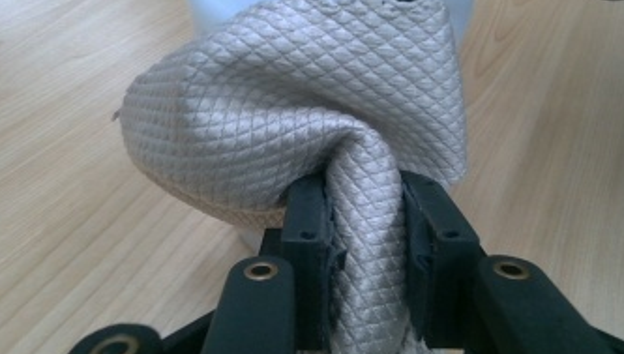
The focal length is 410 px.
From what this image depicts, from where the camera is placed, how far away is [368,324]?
0.072 m

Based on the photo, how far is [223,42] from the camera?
79mm

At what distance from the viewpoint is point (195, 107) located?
81 mm

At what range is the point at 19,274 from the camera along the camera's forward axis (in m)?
0.177

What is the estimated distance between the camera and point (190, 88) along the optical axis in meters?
0.081

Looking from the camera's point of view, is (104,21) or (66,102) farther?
(104,21)

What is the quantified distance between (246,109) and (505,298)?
5.7 centimetres

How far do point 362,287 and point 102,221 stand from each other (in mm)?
163

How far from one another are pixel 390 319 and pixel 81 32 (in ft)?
0.960

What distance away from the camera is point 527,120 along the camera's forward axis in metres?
0.255

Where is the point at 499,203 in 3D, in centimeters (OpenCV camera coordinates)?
(10.1, 1.4, 21.5)

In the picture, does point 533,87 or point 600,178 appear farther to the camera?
point 533,87

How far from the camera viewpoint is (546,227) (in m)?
0.208

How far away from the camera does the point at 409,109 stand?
84 mm

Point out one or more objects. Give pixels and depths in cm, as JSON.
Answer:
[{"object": "cloth", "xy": [298, 118], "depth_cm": 8.1}]

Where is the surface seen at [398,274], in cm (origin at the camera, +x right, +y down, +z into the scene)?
(1.7, 1.9, 7.8)
